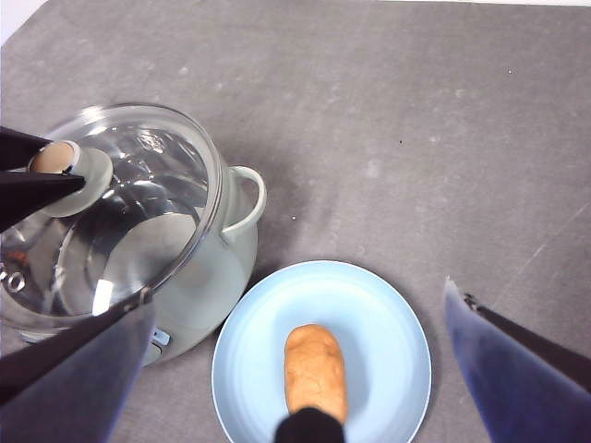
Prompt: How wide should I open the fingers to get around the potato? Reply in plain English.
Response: Close to 2.0 in.

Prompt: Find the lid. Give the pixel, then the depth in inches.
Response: (121, 222), 19.4 in

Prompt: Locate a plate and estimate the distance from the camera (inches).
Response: (369, 315), 16.3 in

